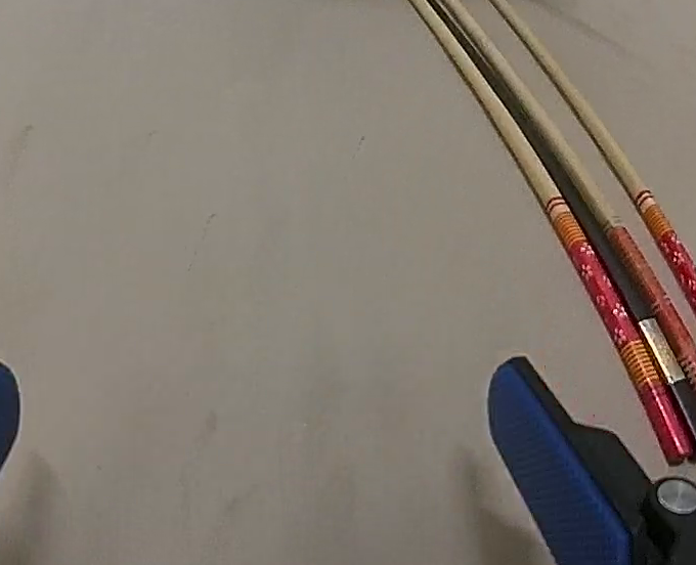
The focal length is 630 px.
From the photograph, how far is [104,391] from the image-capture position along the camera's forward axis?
0.145 metres

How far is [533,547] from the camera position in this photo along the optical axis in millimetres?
128

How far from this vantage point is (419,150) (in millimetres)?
206

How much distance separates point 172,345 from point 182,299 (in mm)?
15

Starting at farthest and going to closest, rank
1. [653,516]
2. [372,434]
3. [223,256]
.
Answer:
[223,256], [372,434], [653,516]

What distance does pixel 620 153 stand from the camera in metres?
0.208

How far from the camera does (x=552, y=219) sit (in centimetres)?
18.8

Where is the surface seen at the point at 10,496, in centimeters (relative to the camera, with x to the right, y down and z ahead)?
(-7.5, 5.2, 12.5)

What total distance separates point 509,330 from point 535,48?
0.145 metres

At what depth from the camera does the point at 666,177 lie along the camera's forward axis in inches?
8.12

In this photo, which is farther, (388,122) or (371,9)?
(371,9)

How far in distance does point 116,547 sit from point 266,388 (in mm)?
52

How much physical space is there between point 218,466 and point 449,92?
0.525 feet

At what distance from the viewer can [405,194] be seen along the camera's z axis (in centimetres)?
19.3

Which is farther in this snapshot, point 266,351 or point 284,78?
point 284,78

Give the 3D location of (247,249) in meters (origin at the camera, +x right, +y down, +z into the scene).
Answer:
(-0.028, -0.009, 0.176)

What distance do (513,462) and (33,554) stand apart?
0.334 ft

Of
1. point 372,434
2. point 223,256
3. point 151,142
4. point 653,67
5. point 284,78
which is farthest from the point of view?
point 653,67

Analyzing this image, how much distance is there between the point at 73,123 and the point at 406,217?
12.4 centimetres

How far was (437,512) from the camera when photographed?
13.3 cm

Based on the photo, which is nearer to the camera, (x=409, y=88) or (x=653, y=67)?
(x=409, y=88)

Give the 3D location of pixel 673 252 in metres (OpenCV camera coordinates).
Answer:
(0.104, -0.006, 0.181)

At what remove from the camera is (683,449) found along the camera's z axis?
0.458ft
